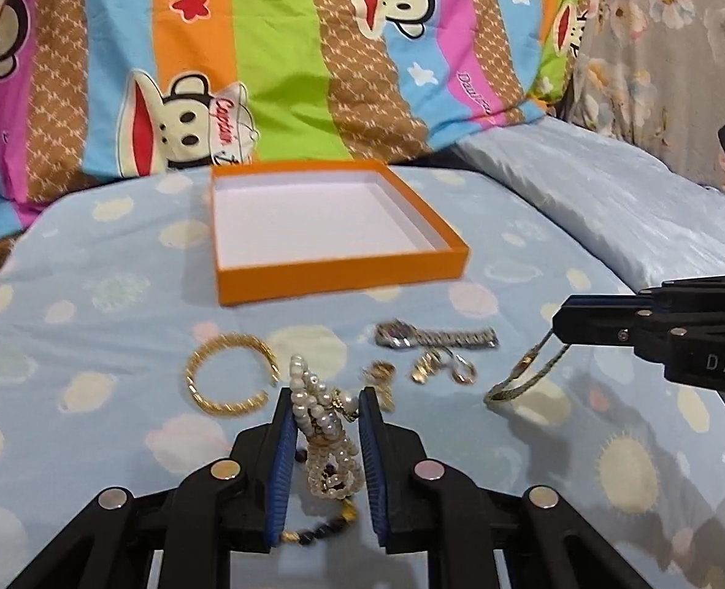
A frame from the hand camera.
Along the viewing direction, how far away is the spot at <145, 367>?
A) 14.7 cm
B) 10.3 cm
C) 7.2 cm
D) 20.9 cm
D
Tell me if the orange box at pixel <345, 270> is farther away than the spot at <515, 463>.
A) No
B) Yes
B
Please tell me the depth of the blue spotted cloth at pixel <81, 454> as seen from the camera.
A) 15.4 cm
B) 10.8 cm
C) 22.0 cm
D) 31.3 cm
A
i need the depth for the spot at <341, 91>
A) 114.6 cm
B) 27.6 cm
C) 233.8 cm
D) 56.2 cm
D
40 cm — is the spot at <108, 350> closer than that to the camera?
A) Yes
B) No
A
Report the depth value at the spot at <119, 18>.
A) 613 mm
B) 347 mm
B
